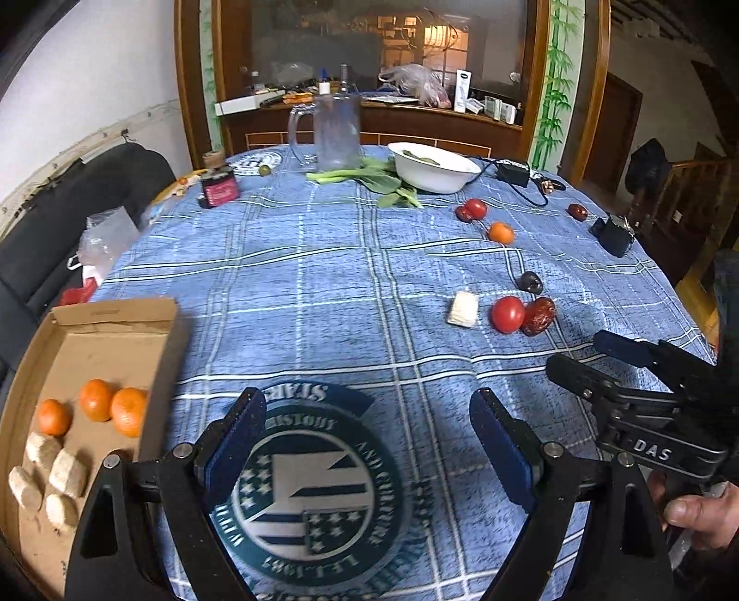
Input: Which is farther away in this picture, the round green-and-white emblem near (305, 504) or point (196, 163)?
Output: point (196, 163)
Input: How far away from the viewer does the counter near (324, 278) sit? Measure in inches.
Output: 10.3 inches
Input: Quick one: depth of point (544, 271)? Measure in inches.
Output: 10.6 inches
